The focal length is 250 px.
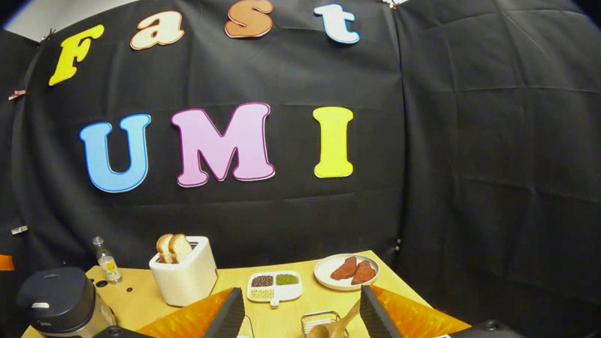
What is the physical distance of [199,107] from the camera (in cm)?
78.4

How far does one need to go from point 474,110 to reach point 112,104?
1384mm

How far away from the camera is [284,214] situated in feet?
2.899

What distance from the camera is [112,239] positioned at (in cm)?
69.0

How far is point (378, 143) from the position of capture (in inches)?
38.99

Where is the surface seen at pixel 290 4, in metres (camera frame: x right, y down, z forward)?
(-0.048, -0.866, 0.861)

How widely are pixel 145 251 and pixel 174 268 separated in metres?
0.397

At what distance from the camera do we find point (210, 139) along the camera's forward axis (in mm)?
800

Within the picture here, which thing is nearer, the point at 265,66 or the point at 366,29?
the point at 265,66

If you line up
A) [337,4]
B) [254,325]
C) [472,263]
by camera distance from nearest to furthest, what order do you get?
[254,325] < [472,263] < [337,4]

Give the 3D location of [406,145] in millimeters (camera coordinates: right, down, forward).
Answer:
(491, -128, 1033)

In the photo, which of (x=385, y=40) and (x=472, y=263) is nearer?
(x=472, y=263)

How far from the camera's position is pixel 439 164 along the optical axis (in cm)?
87.9

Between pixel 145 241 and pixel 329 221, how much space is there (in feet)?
2.424

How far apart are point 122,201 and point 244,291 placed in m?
0.583

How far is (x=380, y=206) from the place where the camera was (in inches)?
39.55

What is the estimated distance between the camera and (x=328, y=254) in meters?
0.943

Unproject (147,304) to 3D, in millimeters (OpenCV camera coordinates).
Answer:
(-449, 435, 483)

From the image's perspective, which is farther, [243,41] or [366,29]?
[366,29]

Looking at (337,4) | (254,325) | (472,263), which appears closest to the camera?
(254,325)

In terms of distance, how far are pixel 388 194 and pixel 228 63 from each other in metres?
0.913

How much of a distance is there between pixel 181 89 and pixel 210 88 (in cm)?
11.2

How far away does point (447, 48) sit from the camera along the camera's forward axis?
0.783 m
